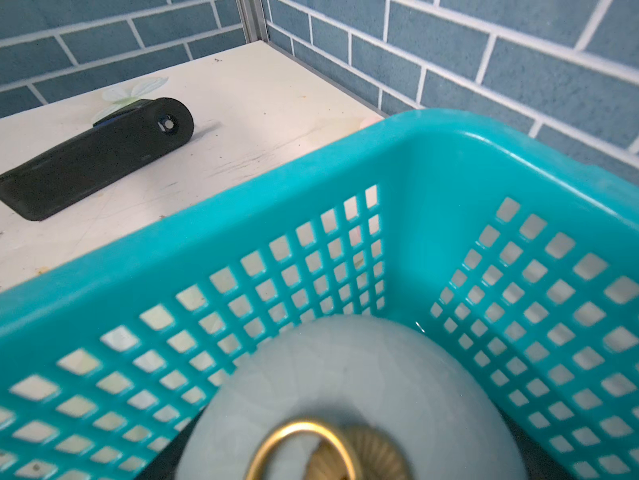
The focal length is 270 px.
The spot at pixel <600, 245> is less than 0.043 meters from camera, true? no
Please tell me the depth of the spot at pixel <454, 313> as seen from the camera. Give it in metres. 0.139
What depth does the camera see the spot at pixel <600, 137> at in metres? 0.187
I want to know how far the spot at pixel <499, 82> is from the spot at pixel <457, 42>. Give it in metres. 0.059
Judging from the image, how far is the spot at pixel <600, 245> from the spot at pixel <130, 210> in metres? 0.311
How far back from the lens is the spot at pixel <499, 82> in metres? 0.238
Guess how far the spot at pixel <229, 395> is from the lens. Give it in metres. 0.064
In this picture, how far from the camera is the spot at pixel <130, 210> in metres? 0.252
